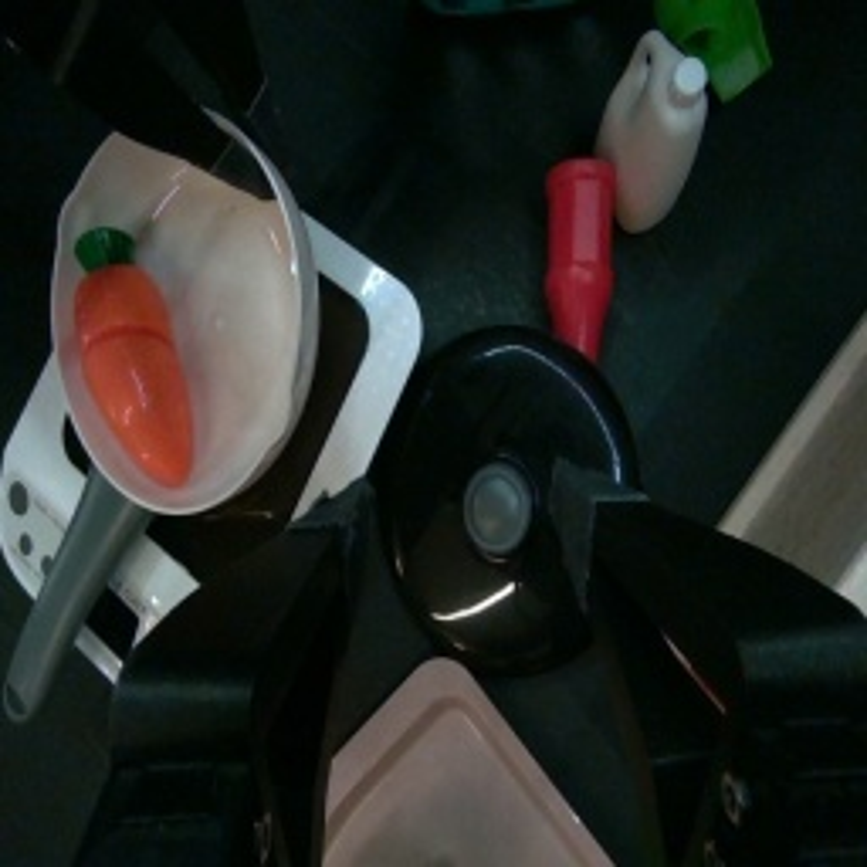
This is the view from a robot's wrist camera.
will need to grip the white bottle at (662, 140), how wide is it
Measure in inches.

I'd say 1.6 inches.

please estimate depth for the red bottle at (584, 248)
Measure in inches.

About 9.1 inches.

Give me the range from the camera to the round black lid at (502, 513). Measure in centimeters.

Estimated at 21.3 centimeters.

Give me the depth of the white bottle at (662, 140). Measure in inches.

About 8.2 inches from the camera.

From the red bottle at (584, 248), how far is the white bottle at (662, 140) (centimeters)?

Best guess: 4.3 centimeters.

